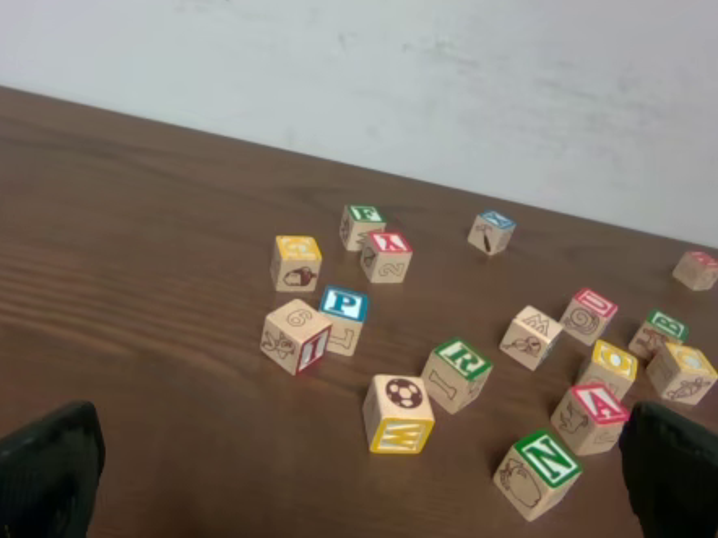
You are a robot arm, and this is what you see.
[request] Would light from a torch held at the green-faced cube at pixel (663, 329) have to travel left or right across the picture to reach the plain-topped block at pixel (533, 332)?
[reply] Left.
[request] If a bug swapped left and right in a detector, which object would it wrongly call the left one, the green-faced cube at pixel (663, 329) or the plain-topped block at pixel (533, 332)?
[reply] The green-faced cube.
